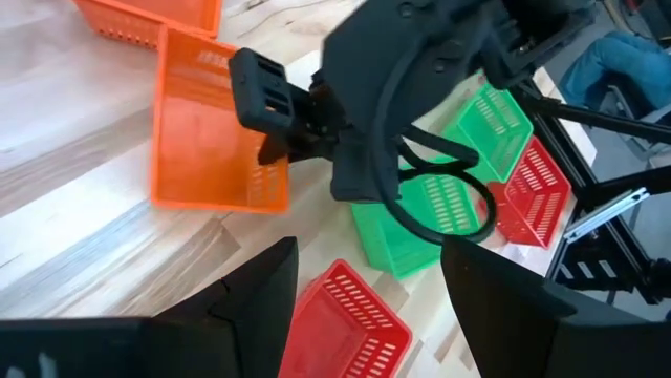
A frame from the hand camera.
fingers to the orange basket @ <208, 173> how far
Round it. 26 centimeters
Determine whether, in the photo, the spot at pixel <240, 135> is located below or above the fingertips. above
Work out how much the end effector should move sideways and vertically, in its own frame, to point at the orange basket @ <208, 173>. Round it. left by 14 centimeters, down by 4 centimeters
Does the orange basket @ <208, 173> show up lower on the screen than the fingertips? no
